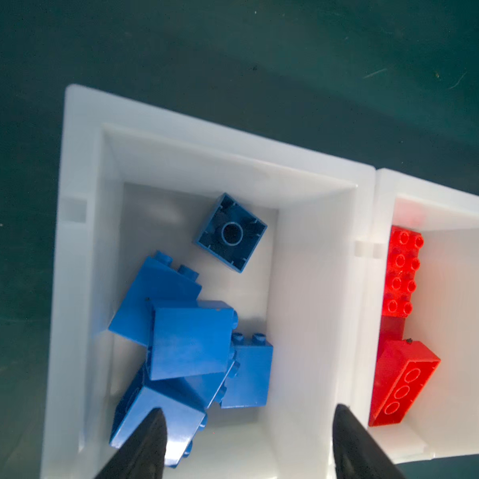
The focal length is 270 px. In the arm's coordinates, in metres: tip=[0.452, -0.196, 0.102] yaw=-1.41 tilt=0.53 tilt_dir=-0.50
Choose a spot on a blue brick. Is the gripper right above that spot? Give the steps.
Blue brick: at (193, 328)
Going straight down, the gripper lands at: (216, 358)
Gap right in the picture ≈ -0.012 m
Gap up in the picture ≈ 0.016 m
Picture right, in the arm's axes = (cos(yaw), sin(yaw)) = (cos(-1.41), sin(-1.41)) = (0.160, -0.987)
Picture up, in the arm's axes = (-sin(yaw), cos(yaw)) = (0.987, 0.160)
Move = gap right × picture right + gap up × picture up = -0.012 × (0.160, -0.987) + 0.016 × (0.987, 0.160) = (0.014, 0.014) m
New position = tip + move = (0.452, -0.196) + (0.014, 0.014) = (0.466, -0.182) m
Length of the move = √(0.014² + 0.014²) = 0.01980 m
Lined up (within 0.02 m)? 0.01980 < 0.02, so yes
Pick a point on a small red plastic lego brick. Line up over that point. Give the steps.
Small red plastic lego brick: at (406, 365)
Going straight down, the gripper lands at: (216, 358)
Gap right in the picture ≈ 0.134 m
Gap up in the picture ≈ -0.026 m
Picture right, in the arm's axes = (cos(yaw), sin(yaw)) = (cos(-1.41), sin(-1.41)) = (0.160, -0.987)
Picture up, in the arm's axes = (-sin(yaw), cos(yaw)) = (0.987, 0.160)
Move = gap right × picture right + gap up × picture up = 0.134 × (0.160, -0.987) + (-0.026) × (0.987, 0.160) = (-0.004, -0.136) m
New position = tip + move = (0.452, -0.196) + (-0.004, -0.136) = (0.448, -0.332) m
Length of the move = √((-0.004)² + (-0.136)²) = 0.136 m
Lined up to begin with (within 0.02 m)? 0.136 ≥ 0.02, so no
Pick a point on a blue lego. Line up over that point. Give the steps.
Blue lego: at (233, 230)
Going straight down, the gripper lands at: (216, 358)
Gap right in the picture ≈ 0.016 m
Gap up in the picture ≈ 0.060 m
Picture right, in the arm's axes = (cos(yaw), sin(yaw)) = (cos(-1.41), sin(-1.41)) = (0.160, -0.987)
Picture up, in the arm's axes = (-sin(yaw), cos(yaw)) = (0.987, 0.160)
Move = gap right × picture right + gap up × picture up = 0.016 × (0.160, -0.987) + 0.060 × (0.987, 0.160) = (0.062, -0.006) m
New position = tip + move = (0.452, -0.196) + (0.062, -0.006) = (0.514, -0.202) m
Length of the move = √(0.062² + (-0.006)²) = 0.062 m
Lined up to begin with (within 0.02 m)? 0.062 ≥ 0.02, so no
